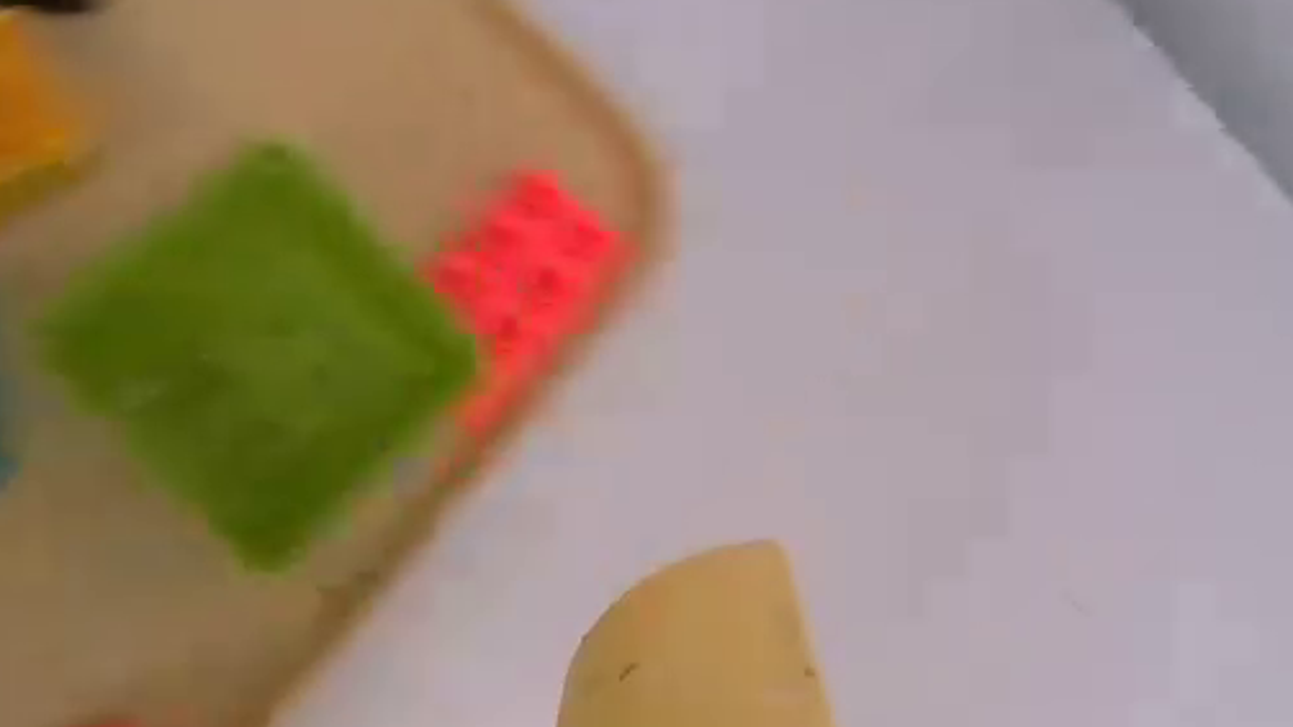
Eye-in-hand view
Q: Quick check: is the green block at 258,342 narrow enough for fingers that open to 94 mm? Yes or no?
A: Yes.
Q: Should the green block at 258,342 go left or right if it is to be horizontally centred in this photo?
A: right
